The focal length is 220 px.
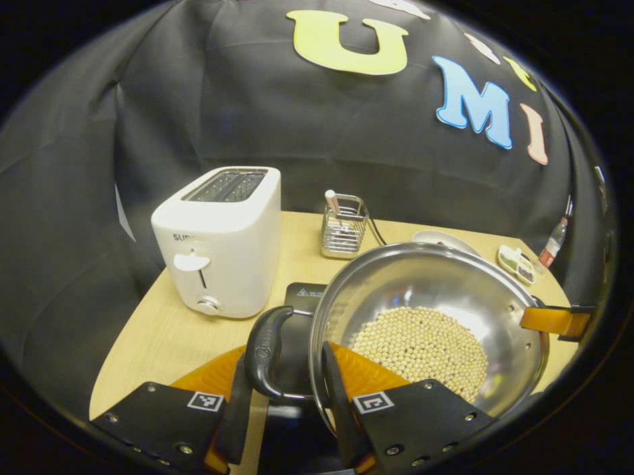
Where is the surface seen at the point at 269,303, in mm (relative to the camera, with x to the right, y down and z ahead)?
(-75, 121, 328)

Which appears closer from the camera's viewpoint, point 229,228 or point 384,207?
point 229,228

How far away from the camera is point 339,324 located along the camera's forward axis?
18.9cm

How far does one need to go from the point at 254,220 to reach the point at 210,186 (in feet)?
0.463

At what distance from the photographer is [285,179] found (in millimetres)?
568

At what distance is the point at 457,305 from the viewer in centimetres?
23.9

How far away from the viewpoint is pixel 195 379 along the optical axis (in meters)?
0.072

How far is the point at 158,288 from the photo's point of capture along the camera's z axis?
1.015 feet

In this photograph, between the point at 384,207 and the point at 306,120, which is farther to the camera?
the point at 384,207

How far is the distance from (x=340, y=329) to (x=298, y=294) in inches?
4.02

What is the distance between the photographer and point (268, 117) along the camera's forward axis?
1.489ft

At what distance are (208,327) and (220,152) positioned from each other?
483 mm

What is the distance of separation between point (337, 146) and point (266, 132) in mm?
186

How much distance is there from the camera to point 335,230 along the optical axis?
0.430m

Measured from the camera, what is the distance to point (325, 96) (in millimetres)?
431

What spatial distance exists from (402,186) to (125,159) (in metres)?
0.855

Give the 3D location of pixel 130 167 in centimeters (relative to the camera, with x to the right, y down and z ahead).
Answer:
(-56.0, -25.3, 44.2)

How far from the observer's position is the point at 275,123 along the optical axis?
467mm

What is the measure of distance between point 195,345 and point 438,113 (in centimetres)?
81.5

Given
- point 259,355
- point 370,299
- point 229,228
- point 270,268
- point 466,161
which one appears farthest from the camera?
point 466,161

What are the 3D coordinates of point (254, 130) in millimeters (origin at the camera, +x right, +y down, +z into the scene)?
(-150, -313, 471)

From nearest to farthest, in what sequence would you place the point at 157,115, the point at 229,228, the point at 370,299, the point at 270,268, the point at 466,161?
1. the point at 229,228
2. the point at 370,299
3. the point at 270,268
4. the point at 157,115
5. the point at 466,161

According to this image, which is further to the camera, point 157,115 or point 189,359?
point 157,115
